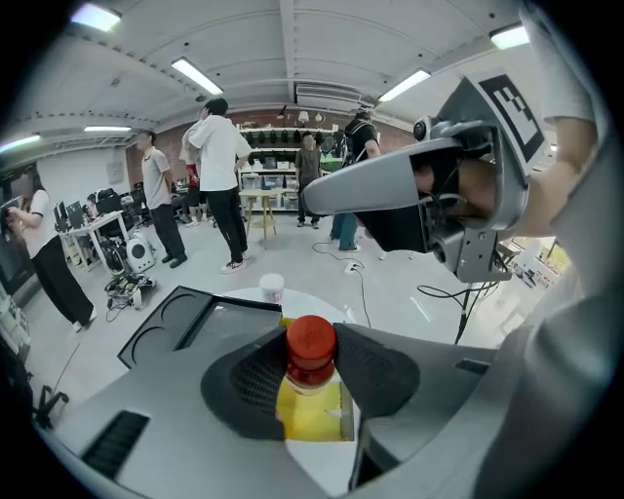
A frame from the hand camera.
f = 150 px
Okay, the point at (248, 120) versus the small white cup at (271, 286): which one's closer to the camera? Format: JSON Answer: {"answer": "small white cup at (271, 286)"}
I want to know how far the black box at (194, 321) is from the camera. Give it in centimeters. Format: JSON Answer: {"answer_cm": 20.4}
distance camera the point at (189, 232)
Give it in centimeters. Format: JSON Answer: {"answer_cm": 235.5}
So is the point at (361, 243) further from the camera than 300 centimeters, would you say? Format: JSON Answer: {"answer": false}
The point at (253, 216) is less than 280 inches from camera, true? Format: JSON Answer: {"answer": true}
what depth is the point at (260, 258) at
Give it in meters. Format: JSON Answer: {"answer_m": 1.748}
